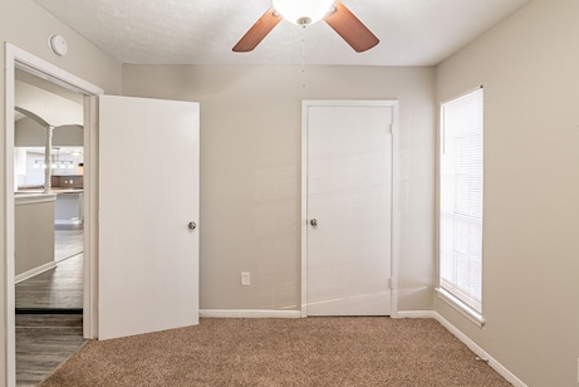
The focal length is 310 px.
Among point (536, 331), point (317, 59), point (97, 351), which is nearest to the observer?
point (536, 331)

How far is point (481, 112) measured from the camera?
243 cm

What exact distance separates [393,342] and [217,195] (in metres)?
1.95

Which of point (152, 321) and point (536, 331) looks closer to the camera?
point (536, 331)

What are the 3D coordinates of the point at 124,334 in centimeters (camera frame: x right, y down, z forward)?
(-137, 116, 256)

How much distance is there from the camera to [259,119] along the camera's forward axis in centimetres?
290

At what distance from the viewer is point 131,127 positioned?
2482 millimetres

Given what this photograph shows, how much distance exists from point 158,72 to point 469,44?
8.81 feet

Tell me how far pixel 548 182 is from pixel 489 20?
44.8 inches

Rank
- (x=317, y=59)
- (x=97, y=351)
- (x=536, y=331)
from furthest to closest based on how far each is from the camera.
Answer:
(x=317, y=59) → (x=97, y=351) → (x=536, y=331)

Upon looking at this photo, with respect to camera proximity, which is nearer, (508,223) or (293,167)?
(508,223)

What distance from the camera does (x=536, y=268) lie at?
1.94m

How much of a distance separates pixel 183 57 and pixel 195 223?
4.86 feet

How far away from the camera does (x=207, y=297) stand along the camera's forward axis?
2.96m

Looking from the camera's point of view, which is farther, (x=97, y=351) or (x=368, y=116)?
(x=368, y=116)

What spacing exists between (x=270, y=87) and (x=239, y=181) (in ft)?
3.10

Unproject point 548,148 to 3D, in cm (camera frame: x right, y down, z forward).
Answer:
(146, -26, 183)

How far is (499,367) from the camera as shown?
7.36ft

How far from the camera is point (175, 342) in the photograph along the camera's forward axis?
8.19 ft

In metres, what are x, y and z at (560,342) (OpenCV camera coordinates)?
(1.46, 0.80, 1.80)

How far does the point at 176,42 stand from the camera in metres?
2.33

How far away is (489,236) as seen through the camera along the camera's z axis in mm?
2341

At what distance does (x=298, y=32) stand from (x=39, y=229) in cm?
434
